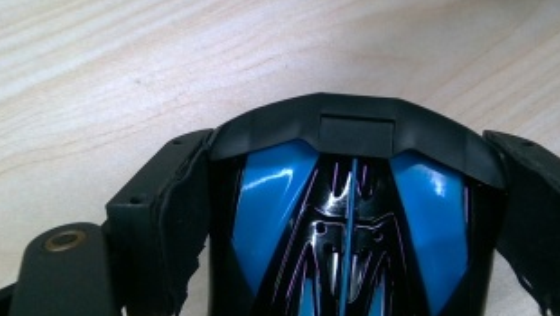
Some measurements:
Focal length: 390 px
1. Please report the distance between the lens and the spot at x=530, y=0. Measure in m. Use a full sentence.
The depth of the spot at x=530, y=0 is 0.129 m.
2. Please report the distance between the lens and the spot at x=250, y=183. Measure in m. Use a full sentence.
The depth of the spot at x=250, y=183 is 0.078 m.
3. Please report the distance between the lens and the spot at x=466, y=15. Measure in m. Use a full sentence.
The depth of the spot at x=466, y=15 is 0.131 m.
4. Please report the distance between the lens and the spot at x=486, y=55. Measure in m. Use a full sentence.
The depth of the spot at x=486, y=55 is 0.127 m.
5. Please report the distance between the lens and the spot at x=349, y=6. Measure in m. Use a full sentence.
The depth of the spot at x=349, y=6 is 0.136 m.
